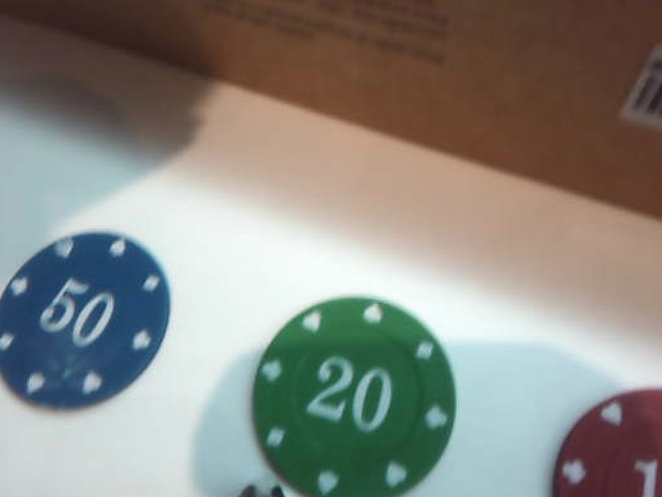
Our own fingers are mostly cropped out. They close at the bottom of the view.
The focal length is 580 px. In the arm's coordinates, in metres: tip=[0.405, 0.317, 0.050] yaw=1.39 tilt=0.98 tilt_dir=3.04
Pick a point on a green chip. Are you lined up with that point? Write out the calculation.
Green chip: at (355, 399)
Spot straight below the gripper: (275, 492)
Error right in the image ≈ 0.014 m
Error up in the image ≈ 0.016 m
Image right, in the arm's axes = (cos(yaw), sin(yaw)) = (cos(1.39), sin(1.39)) = (0.180, 0.984)
Image up, in the arm's axes = (-sin(yaw), cos(yaw)) = (-0.984, 0.180)
Move = error right × image right + error up × image up = 0.014 × (0.180, 0.984) + 0.016 × (-0.984, 0.180) = (-0.013, 0.017) m
Target = tip + move = (0.405, 0.317) + (-0.013, 0.017) = (0.392, 0.334) m
Distance to move = √((-0.013)² + 0.017²) = 0.021 m
Lined up (within 0.02 m)? 0.021 ≥ 0.02, so no
